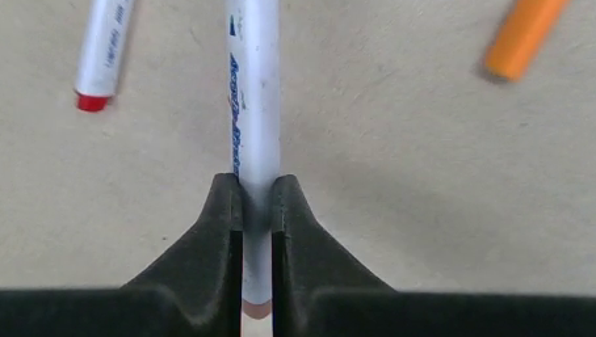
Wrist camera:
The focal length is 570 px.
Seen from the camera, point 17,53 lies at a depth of seven inches.
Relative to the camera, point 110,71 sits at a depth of seven inches.
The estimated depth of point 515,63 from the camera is seven inches.
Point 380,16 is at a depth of seven inches.
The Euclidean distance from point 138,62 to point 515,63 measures five inches.
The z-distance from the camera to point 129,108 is eight inches.
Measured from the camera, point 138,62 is seven inches away.
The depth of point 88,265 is eight inches.
